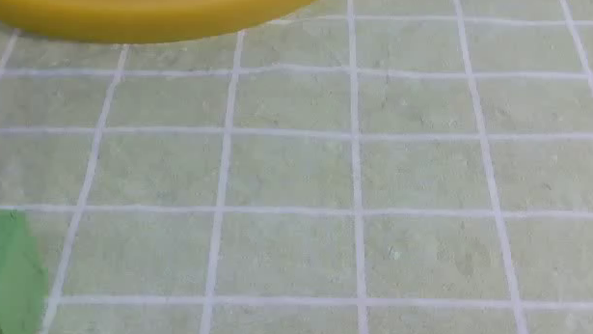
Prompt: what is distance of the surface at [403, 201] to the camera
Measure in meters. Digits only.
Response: 0.304

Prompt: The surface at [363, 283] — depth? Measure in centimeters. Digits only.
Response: 27.8

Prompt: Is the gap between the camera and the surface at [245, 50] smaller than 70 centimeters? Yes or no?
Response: Yes

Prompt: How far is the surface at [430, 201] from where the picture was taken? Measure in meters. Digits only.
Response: 0.304

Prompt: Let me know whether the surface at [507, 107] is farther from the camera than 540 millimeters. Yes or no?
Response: No

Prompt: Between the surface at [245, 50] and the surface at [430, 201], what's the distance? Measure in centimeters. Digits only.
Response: 11.4

